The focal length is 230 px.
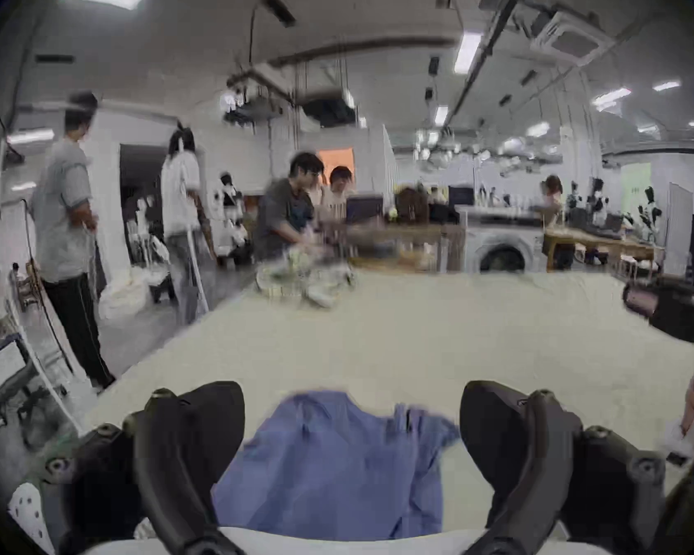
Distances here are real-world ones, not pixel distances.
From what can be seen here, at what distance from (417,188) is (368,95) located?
7.651 metres

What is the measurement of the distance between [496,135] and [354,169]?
5800mm

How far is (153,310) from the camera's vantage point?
2.118 meters

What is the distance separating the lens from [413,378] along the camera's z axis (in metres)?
0.417

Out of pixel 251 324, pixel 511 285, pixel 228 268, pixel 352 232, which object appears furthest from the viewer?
pixel 228 268

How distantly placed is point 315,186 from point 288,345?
1.302 metres

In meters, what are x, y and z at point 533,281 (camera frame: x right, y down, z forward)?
(0.841, 0.022, 0.843)

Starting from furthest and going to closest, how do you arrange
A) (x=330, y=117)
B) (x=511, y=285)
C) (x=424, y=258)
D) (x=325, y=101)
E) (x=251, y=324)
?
(x=330, y=117), (x=325, y=101), (x=424, y=258), (x=511, y=285), (x=251, y=324)

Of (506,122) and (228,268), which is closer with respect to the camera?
(228,268)

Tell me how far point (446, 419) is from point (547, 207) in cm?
198.6

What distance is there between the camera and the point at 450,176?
23.959ft

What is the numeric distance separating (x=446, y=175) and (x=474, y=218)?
24.162 ft

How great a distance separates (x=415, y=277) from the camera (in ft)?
3.275

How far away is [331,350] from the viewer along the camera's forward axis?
0.517 m

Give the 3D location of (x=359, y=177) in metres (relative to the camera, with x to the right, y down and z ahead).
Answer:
(0.328, -2.685, 5.924)

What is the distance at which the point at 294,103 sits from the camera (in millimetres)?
4543

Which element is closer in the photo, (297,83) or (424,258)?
(424,258)

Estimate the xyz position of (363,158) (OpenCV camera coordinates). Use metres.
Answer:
(0.436, -3.172, 5.754)

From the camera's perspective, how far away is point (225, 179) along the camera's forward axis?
121.96 inches

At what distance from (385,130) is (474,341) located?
6.721 m

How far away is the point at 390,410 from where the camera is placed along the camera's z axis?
0.346m

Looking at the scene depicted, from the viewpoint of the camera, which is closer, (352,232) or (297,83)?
(352,232)

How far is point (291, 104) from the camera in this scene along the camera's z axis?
4798mm
